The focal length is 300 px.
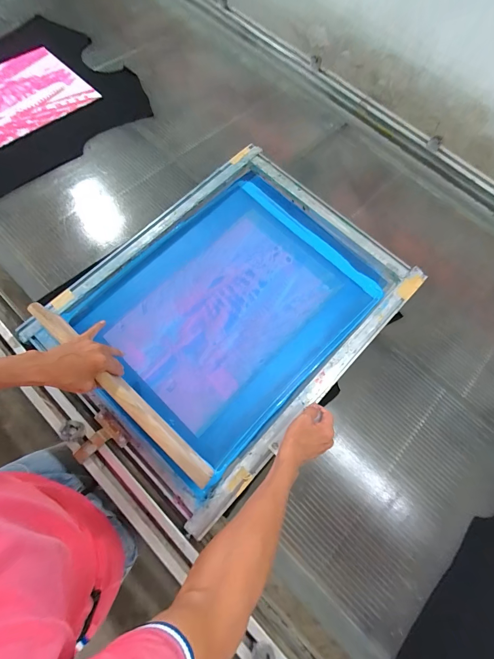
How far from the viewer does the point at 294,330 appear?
0.696 meters

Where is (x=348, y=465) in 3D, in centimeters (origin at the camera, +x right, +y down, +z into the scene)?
(21.5, 28.8, 63.8)

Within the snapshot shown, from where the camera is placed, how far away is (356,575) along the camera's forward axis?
1.868ft

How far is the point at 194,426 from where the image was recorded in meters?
0.627

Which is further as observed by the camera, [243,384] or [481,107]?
[481,107]

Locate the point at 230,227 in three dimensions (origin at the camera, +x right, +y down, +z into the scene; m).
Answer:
(-0.043, -0.265, 0.783)

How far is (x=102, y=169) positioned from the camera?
0.795 m

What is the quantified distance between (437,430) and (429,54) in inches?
60.88

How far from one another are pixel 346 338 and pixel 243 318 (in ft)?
0.778

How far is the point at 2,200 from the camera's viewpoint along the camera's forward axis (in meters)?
0.738

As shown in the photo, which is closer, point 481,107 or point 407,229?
point 407,229

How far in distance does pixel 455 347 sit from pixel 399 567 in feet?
1.624

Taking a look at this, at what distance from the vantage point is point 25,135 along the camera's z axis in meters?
0.795

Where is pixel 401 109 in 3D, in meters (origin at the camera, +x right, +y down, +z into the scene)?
(0.748, -1.067, 1.465)

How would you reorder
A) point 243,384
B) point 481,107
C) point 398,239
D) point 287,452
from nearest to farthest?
point 287,452 → point 243,384 → point 398,239 → point 481,107

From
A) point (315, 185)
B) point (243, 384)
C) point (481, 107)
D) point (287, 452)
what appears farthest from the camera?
point (481, 107)

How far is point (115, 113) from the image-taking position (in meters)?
0.856

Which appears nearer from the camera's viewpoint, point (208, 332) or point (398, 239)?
point (208, 332)

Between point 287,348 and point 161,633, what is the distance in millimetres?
508

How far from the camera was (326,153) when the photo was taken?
3.123 feet

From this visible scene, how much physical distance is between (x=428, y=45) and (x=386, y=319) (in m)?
1.352

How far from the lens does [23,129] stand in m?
0.785

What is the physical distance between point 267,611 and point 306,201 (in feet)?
2.841
